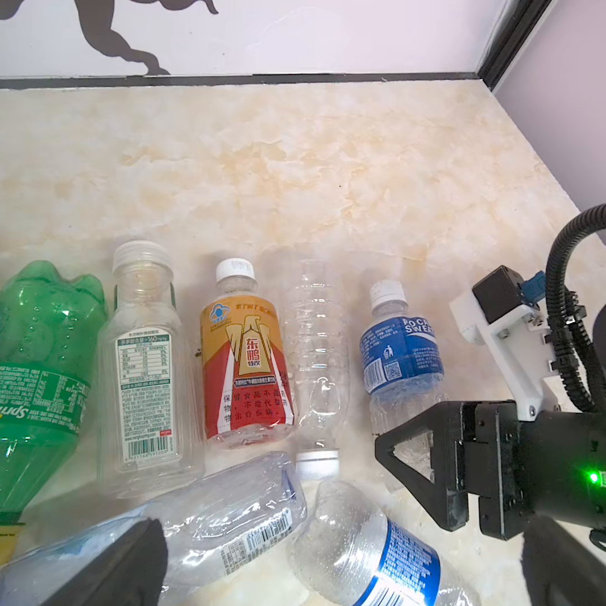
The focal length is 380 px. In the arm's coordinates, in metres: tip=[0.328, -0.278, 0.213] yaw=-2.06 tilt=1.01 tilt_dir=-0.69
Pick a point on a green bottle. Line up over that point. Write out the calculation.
Green bottle: pixel (10, 436)
Where the gripper would land: (258, 550)
Gap right in the picture ≈ -0.137 m
Gap up in the picture ≈ 0.051 m
Picture right, in the arm's axes = (cos(yaw), sin(yaw)) = (cos(-2.06), sin(-2.06)) = (-0.470, -0.883)
Picture up, in the arm's axes = (-sin(yaw), cos(yaw)) = (0.883, -0.470)
Move = gap right × picture right + gap up × picture up = -0.137 × (-0.470, -0.883) + 0.051 × (0.883, -0.470) = (0.109, 0.097) m
Target = tip + move = (0.328, -0.278) + (0.109, 0.097) = (0.437, -0.181) m
Distance to move = √(0.109² + 0.097²) = 0.146 m
Lined up before the move (within 0.02 m)? 0.146 ≥ 0.02, so no
